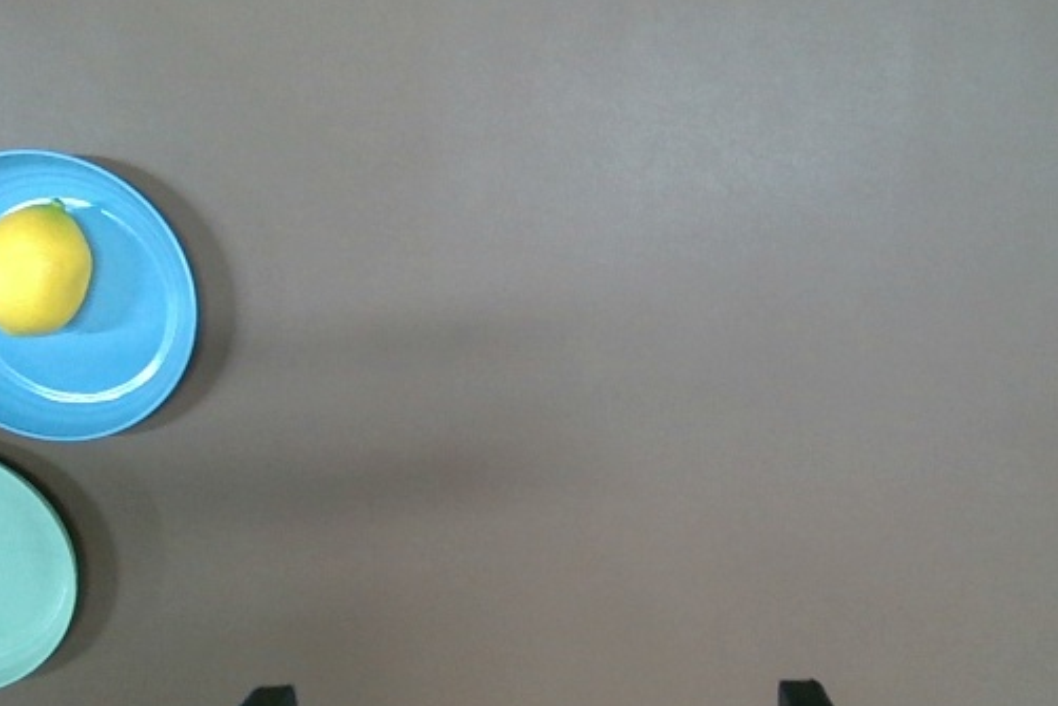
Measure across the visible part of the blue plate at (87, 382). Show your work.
Real size ≈ 19.8 cm
Edges: (56, 152), (56, 439)
Apparent size = 439 − 152 = 287 px
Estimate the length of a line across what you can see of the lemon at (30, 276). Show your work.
Real size ≈ 8.3 cm
Edges: (30, 205), (30, 334)
Apparent size = 334 − 205 = 129 px
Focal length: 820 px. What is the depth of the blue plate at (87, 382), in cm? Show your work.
Depth = focal length × real size / apparent size = 820 × 19.8 / 287 = 56.6 cm
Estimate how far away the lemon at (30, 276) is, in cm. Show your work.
Depth = focal length × real size / apparent size = 820 × 8.3 / 129 = 52.8 cm
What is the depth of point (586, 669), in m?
0.648
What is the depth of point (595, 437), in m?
0.610
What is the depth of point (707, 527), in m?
0.628
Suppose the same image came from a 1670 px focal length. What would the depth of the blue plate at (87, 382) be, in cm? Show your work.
Depth = focal length × real size / apparent size = 1670 × 19.8 / 287 = 115.2 cm
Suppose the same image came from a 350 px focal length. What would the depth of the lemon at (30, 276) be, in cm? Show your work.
Depth = focal length × real size / apparent size = 350 × 8.3 / 129 = 22.5 cm
